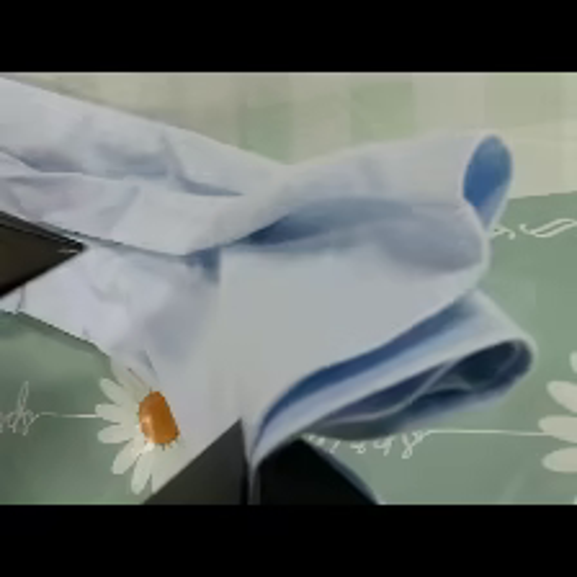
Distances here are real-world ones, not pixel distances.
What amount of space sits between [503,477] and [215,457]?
9.96 inches

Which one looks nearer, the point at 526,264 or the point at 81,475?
the point at 526,264

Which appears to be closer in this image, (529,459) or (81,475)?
(529,459)

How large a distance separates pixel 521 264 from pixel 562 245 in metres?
0.023

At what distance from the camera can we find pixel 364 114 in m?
0.379

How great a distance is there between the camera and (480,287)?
1.140 feet

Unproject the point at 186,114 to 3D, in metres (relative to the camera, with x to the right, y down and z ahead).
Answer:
(-0.046, -0.150, 0.430)

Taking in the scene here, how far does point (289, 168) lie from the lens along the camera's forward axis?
401mm

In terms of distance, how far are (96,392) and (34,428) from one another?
0.237ft

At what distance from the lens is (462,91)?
0.355 metres

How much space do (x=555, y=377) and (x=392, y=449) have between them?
103mm

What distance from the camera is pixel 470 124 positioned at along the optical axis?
0.354 meters

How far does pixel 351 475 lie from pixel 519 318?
142mm

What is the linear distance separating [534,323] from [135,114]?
12.39 inches

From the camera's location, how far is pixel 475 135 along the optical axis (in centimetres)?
35.3

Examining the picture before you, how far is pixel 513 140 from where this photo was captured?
34.5cm

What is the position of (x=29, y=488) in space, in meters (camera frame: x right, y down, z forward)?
(-0.185, 0.141, 0.496)

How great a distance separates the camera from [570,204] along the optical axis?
334 mm

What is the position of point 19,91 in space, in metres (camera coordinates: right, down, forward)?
(-0.185, -0.184, 0.475)

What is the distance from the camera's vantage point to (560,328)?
13.22 inches
